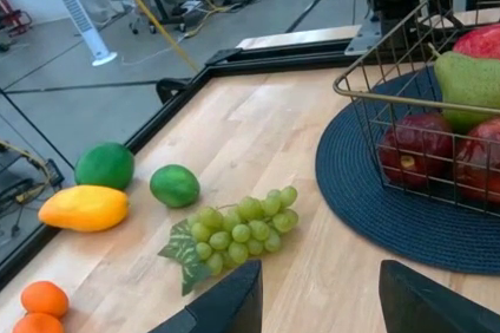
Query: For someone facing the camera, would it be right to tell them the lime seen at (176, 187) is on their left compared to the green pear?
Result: no
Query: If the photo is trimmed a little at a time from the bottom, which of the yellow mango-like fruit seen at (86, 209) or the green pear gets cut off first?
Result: the yellow mango-like fruit
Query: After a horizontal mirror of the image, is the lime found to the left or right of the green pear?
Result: right
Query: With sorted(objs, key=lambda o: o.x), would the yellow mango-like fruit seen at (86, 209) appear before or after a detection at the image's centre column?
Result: before
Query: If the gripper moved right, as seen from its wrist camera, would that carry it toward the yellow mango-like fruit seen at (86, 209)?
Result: no
